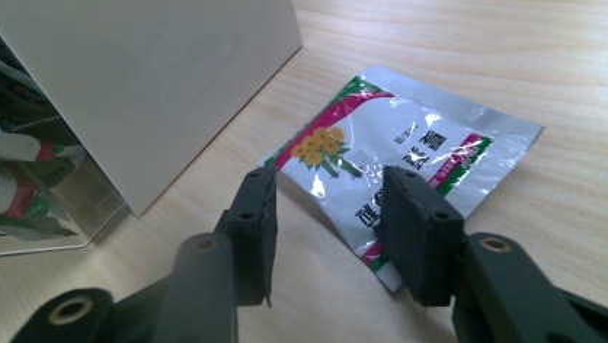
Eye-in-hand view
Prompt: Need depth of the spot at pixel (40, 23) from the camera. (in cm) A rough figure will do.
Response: 9

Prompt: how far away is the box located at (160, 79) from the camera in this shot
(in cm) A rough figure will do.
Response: 12

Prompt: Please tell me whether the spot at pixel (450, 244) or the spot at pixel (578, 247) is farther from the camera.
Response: spot at pixel (578, 247)

